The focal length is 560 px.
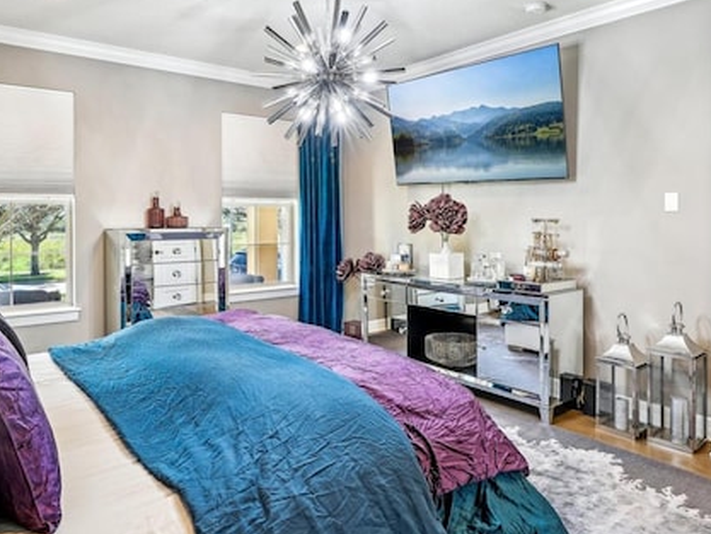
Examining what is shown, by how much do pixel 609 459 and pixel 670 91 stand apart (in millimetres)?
2236

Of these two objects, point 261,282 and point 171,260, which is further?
point 261,282

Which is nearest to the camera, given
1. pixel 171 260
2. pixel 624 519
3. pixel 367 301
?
pixel 624 519

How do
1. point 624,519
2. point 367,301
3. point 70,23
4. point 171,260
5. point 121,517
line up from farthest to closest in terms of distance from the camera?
point 367,301
point 171,260
point 70,23
point 624,519
point 121,517

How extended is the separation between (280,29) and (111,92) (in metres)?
1.46

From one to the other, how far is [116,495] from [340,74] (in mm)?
1995

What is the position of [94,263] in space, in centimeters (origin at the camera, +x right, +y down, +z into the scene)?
(-201, -3, 416)

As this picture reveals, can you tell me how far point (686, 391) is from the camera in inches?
138

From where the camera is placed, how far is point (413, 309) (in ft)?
15.2

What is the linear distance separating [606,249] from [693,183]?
26.6 inches

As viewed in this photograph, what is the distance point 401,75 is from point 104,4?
2.71 metres

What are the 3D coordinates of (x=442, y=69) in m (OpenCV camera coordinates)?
(0.75, -1.72, 4.78)

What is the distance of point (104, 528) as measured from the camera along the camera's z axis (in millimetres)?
1294

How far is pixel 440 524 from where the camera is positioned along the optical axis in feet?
5.65

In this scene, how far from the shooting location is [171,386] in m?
1.92

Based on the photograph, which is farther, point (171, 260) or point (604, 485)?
point (171, 260)

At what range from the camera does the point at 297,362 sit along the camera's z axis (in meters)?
2.11

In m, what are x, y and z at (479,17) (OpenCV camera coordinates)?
(0.85, -1.72, 3.78)

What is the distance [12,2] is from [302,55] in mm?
2020

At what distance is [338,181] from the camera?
5.47 meters

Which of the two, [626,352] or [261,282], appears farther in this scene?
[261,282]

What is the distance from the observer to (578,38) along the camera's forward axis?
12.8ft

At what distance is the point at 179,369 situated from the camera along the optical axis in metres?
2.00
